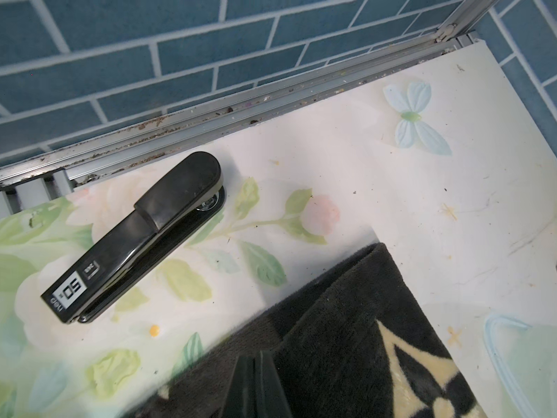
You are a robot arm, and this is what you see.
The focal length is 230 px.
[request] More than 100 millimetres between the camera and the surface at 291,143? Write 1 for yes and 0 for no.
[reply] 1
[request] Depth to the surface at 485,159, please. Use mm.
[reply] The surface at 485,159 has a depth from the camera of 354 millimetres.
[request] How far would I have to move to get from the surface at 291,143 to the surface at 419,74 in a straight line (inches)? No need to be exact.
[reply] The distance from the surface at 291,143 to the surface at 419,74 is 9 inches.
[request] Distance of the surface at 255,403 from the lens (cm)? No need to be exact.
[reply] The distance between the lens and the surface at 255,403 is 6 centimetres.
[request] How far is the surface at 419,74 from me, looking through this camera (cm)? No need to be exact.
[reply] In camera coordinates, the surface at 419,74 has a depth of 36 centimetres.
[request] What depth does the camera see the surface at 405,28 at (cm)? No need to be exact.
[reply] From the viewpoint of this photo, the surface at 405,28 is 40 centimetres away.
